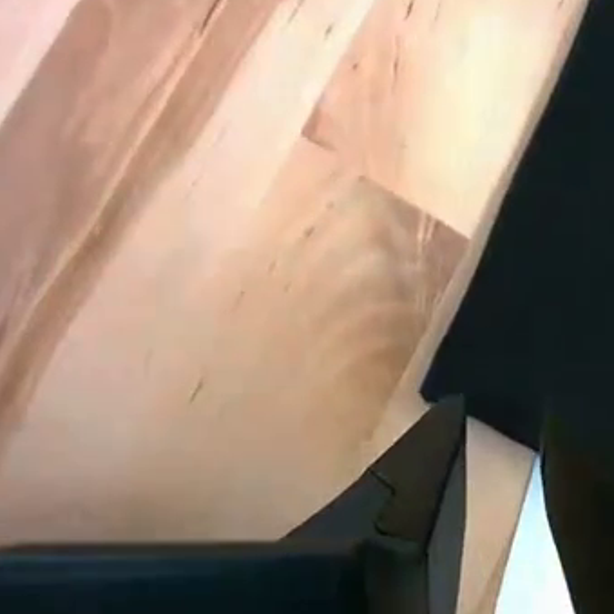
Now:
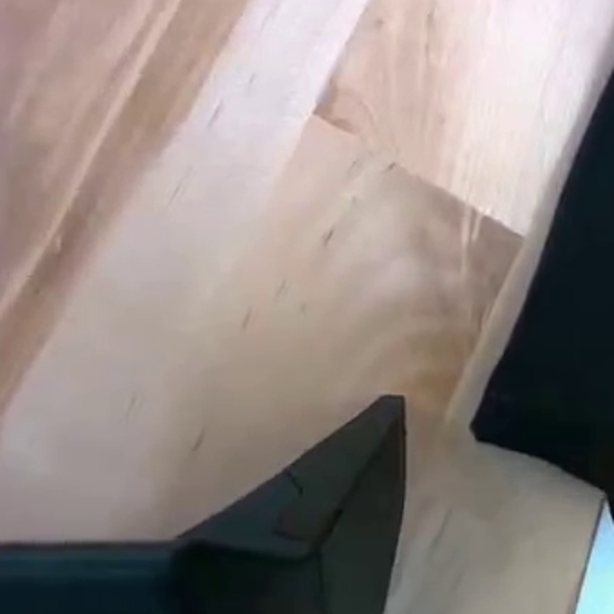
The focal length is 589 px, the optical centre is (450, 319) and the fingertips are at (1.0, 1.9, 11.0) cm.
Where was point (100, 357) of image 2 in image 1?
[129, 318]
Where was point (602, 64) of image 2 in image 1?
[537, 103]
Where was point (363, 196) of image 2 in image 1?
[337, 201]
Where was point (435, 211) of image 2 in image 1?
[397, 214]
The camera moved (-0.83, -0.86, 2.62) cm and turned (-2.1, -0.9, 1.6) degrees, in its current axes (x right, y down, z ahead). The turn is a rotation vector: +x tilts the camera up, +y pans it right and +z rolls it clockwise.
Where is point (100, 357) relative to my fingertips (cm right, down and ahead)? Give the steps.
Same point in image 1: (129, 318)
Lens distortion: small
With the camera's turn undone = (129, 318) rotated by (2.1, 0.9, -1.6) degrees = (141, 305)
Shift in y = 305 − 357 = -52 px
Pixels from centre = 305 − 319 = -14 px
Depth = (focal length × move down − pixels from centre × move ahead) ÷ shift = (589 × (-0.86) − (-14) × 2.62) ÷ (-52) = (-506.54 − (-36.68)) ÷ (-52) = -469.86 ÷ (-52) = 9.0 cm
Right of the camera = (x − centre x) × depth ÷ focal length = (100 − 450) × 9.0 ÷ 589 = -5.3 cm
Down from the camera = (y − centre y) × depth ÷ focal length = (357 − 319) × 9.0 ÷ 589 = 0.6 cm
From the fingertips = (right, down, depth) − fingertips = (-5.3, 0.6, 9.0) − (1.0, 1.9, 11.0) = (-6.3, -1.3, -2.0) cm
Would the fingertips close on that exact spot? no
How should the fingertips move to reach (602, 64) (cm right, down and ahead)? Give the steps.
Same point in image 1: (537, 103)
Lens distortion: small
With the camera's turn undone = (537, 103) rotated by (2.1, 0.9, -1.6) degrees = (541, 75)
Shift in x = 541 − 602 = -61 px
Pixels from centre = 541 − 450 = 91 px
Depth = (focal length × move right − pixels from centre × move ahead) ÷ shift = (589 × (-0.83) − 91 × 2.62) ÷ (-61) = (-488.87 − 238.42) ÷ (-61) = -727.29 ÷ (-61) = 11.9 cm
Right of the camera = (x − centre x) × depth ÷ focal length = (602 − 450) × 11.9 ÷ 589 = 3.1 cm
Down from the camera = (y − centre y) × depth ÷ focal length = (64 − 319) × 11.9 ÷ 589 = -5.2 cm
From the fingertips = (right, down, depth) − fingertips = (3.1, -5.2, 11.9) − (1.0, 1.9, 11.0) = (2.1, -7.1, 0.9) cm
Would the fingertips close on that exact spot? no
